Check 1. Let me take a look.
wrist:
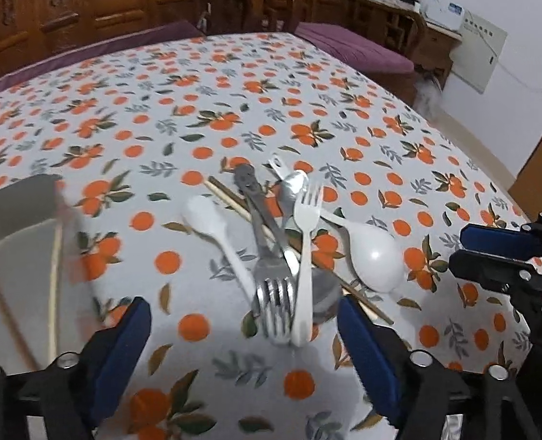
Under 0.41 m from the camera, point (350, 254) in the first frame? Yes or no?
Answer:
Yes.
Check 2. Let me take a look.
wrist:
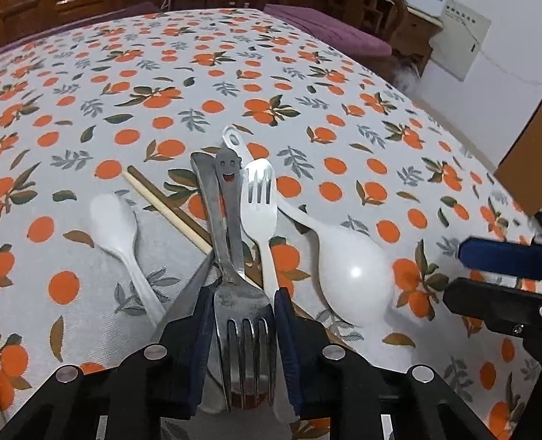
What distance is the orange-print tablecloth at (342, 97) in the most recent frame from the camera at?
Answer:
0.332 m.
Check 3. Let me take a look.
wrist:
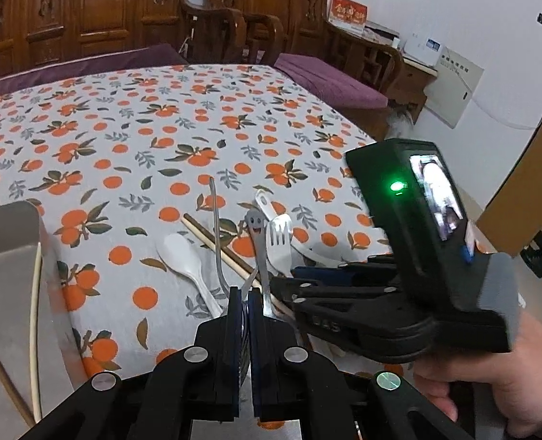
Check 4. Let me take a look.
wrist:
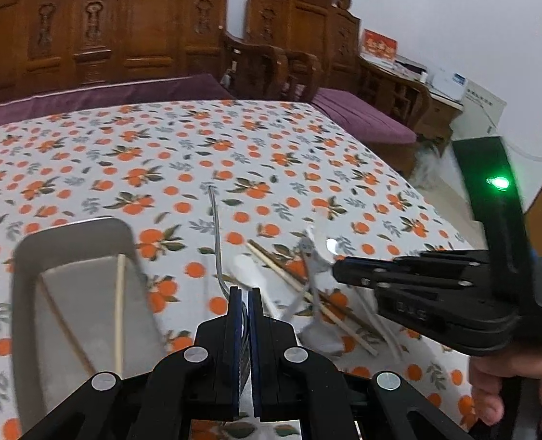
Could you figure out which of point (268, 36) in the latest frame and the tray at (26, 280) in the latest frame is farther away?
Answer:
Point (268, 36) in the latest frame.
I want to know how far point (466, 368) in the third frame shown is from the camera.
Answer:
0.108 m.
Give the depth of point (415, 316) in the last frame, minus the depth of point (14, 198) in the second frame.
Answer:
-0.024 m.
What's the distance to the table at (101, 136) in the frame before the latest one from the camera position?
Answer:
0.347 m.
